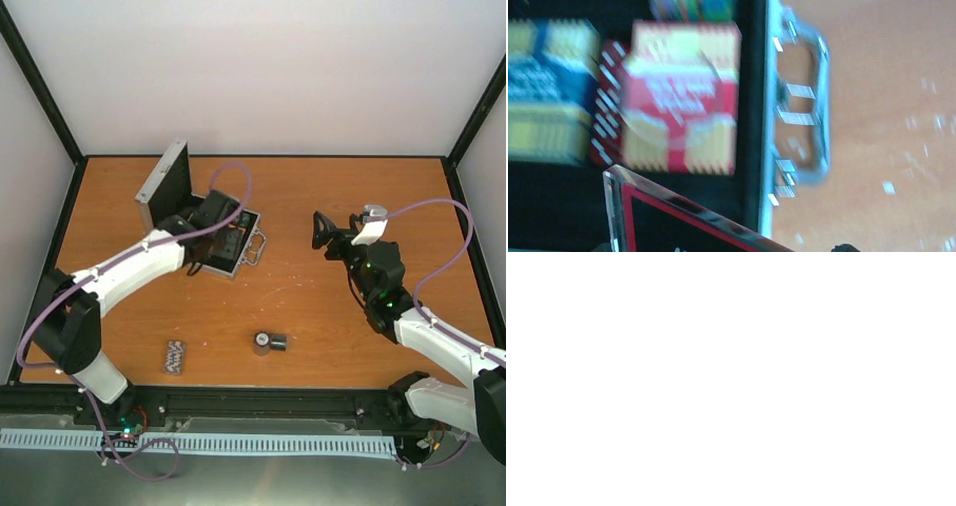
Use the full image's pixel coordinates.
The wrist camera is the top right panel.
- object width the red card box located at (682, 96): 2.7 inches
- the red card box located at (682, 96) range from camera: 7.5 inches
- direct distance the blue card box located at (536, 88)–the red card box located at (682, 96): 3.7 inches
